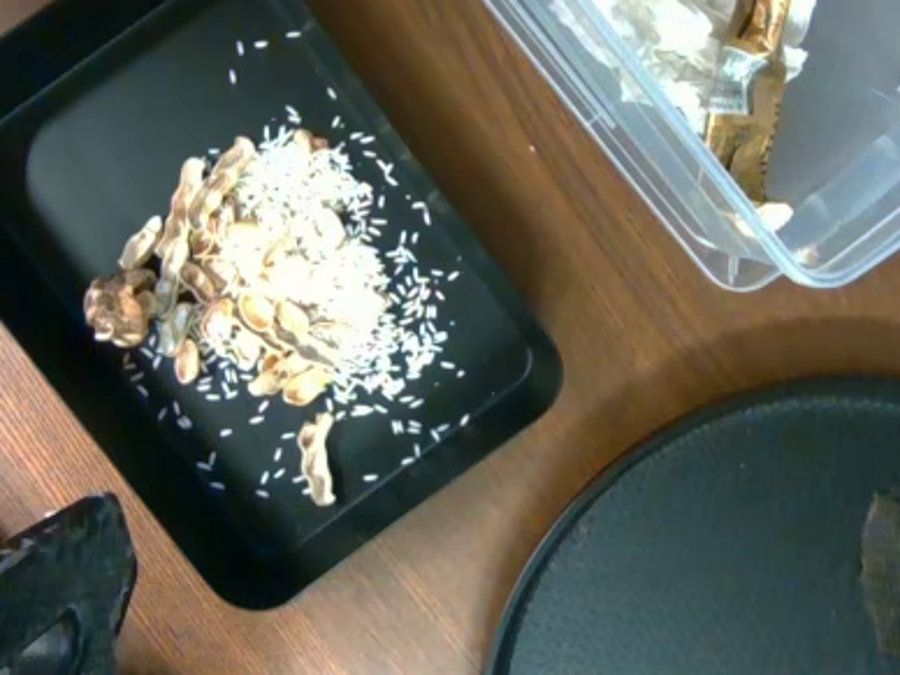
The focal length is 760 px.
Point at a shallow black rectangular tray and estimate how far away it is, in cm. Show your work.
Pixel: (40, 147)
Edge pixels: (39, 12), (404, 509)
Span in the image = sqrt((404 - 39)^2 + (509 - 12)^2) = 617 px
Actual span ≈ 28.1 cm
Distance = focal length * actual span / span in the image = 760 * 28.1 / 617 = 34.6 cm
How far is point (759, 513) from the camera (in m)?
0.387
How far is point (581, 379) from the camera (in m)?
0.382
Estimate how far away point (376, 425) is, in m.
0.372
